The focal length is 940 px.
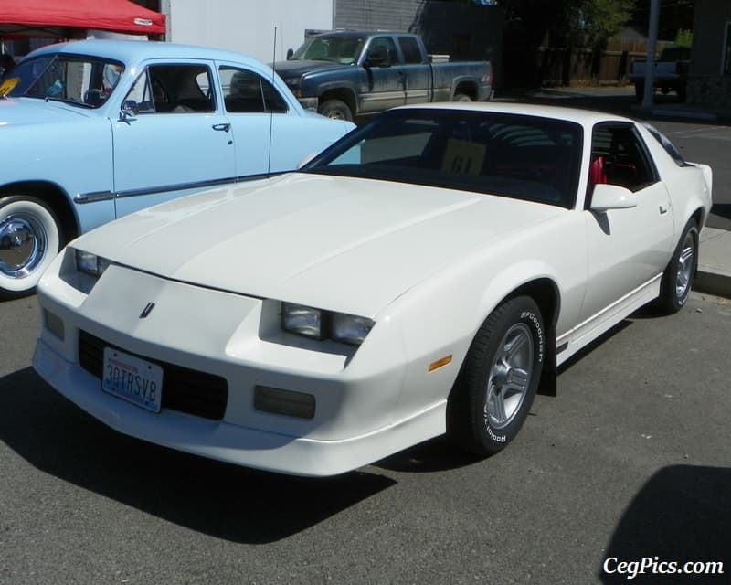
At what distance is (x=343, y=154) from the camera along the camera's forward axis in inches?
213

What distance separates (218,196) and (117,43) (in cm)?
312

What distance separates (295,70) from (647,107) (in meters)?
13.8

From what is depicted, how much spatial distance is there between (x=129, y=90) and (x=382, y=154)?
235 cm

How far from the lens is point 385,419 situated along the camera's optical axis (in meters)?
3.34

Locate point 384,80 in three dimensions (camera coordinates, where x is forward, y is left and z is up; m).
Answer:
(15.36, -0.31, 3.47)

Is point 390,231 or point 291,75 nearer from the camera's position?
point 390,231

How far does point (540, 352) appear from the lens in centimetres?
420

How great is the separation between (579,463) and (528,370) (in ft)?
1.50

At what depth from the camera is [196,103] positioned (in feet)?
23.9

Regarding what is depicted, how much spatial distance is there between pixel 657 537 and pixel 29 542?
2.25m

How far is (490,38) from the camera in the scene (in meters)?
32.5

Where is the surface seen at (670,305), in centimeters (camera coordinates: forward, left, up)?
(620, -202, -9)

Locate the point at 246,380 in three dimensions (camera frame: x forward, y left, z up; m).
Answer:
(3.25, 0.41, -0.31)

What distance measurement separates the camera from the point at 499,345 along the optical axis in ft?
12.5

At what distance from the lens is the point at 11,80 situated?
7.28 m

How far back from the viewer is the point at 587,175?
15.3 ft

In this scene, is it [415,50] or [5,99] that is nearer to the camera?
[5,99]

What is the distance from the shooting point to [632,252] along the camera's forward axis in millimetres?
5074

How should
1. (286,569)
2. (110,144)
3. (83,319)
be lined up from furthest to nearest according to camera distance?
1. (110,144)
2. (83,319)
3. (286,569)

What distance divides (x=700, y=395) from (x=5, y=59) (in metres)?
10.5

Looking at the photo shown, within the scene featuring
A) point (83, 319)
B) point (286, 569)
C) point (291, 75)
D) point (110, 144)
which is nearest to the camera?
point (286, 569)

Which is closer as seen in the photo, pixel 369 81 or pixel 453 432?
pixel 453 432
